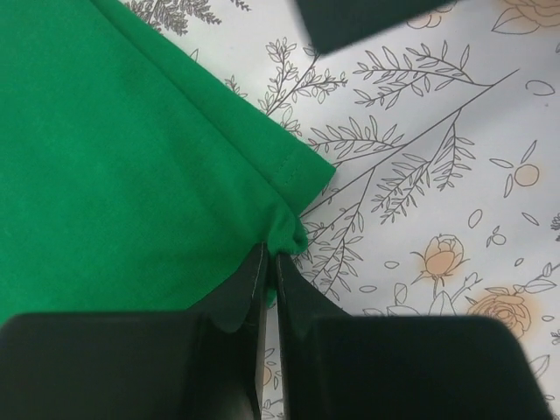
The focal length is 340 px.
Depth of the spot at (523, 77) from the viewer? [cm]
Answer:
Approximately 13 centimetres
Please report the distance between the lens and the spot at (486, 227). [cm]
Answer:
Approximately 14 centimetres
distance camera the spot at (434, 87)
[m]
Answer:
Approximately 0.14 metres
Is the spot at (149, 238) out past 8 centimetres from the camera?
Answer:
Yes
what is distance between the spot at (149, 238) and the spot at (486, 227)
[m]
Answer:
Approximately 0.14 metres
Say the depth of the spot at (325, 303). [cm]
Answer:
Approximately 9 centimetres
